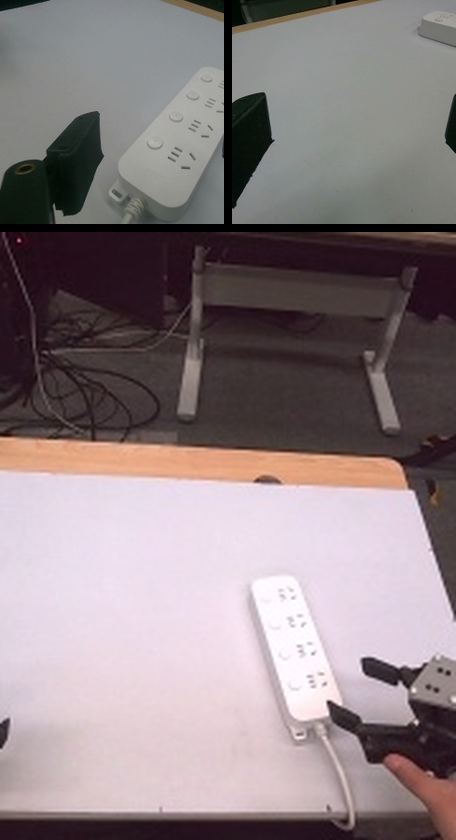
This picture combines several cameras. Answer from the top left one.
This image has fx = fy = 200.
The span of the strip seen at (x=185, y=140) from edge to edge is 6.6 cm.
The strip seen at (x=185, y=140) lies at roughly 19.6 cm from the camera.
